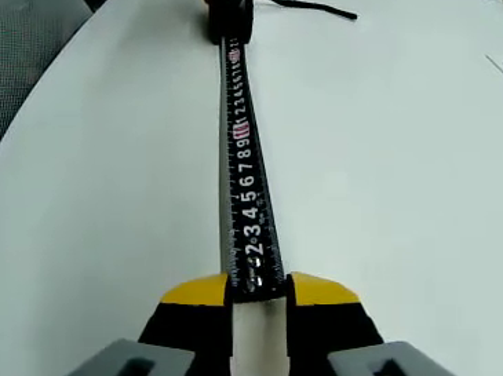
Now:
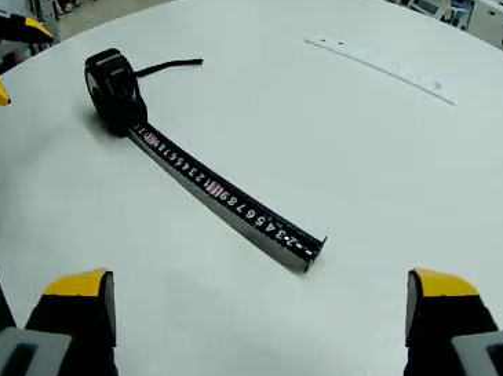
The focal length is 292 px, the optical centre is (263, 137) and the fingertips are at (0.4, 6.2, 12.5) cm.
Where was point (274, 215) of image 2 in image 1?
[267, 202]
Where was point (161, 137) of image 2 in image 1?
[243, 56]
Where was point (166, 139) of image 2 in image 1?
[243, 60]
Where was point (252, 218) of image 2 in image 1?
[244, 187]
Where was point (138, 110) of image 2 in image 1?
[243, 22]
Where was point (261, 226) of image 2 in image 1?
[241, 203]
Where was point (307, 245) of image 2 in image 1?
[263, 253]
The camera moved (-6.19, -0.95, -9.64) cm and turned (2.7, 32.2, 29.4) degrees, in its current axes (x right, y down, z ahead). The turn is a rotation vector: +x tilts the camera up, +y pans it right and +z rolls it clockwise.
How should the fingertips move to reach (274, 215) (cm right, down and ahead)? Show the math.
Match in image 1: (267, 202)
Lens distortion: small
With the camera's turn undone = (267, 202) rotated by (-2.7, -32.2, -29.4) degrees = (136, 260)
Disparity in x = 136 - 274 = -138 px
Pixels from centre = 136 - 263 = -127 px
Depth = (focal length · move right - pixels from centre · move ahead) / disparity = (292 · (-6.19) - (-127) · (-9.64)) / (-138) = (-1807.48 - 1224.28) / (-138) = -3031.76 / (-138) = 22.0 cm
Right of the camera = (x - centre x) · depth / focal length = (274 - 263) · 22.0 / 292 = 0.8 cm
Down from the camera = (y - centre y) · depth / focal length = (215 - 137) · 22.0 / 292 = 5.9 cm
Offset = (right, down, depth) - fingertips = (0.8, 5.9, 22.0) - (0.4, 6.2, 12.5) = (0.4, -0.3, 9.5) cm
Between the fingers? no
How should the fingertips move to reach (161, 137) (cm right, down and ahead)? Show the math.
Match in image 1: (243, 56)
Lens distortion: small
With the camera's turn undone = (243, 56) rotated by (-2.7, -32.2, -29.4) degrees = (11, 125)
Disparity in x = 11 - 161 = -150 px
Pixels from centre = 11 - 263 = -252 px
Depth = (focal length · move right - pixels from centre · move ahead) / disparity = (292 · (-6.19) - (-252) · (-9.64)) / (-150) = (-1807.48 - 2429.28) / (-150) = -4236.76 / (-150) = 28.2 cm
Right of the camera ≈ -10.2 cm
Down from the camera ≈ 0.0 cm
Offset = (right, down, depth) - fingertips = (-10.2, 0.0, 28.2) - (0.4, 6.2, 12.5) = (-10.6, -6.2, 15.7) cm
Between the fingers? no
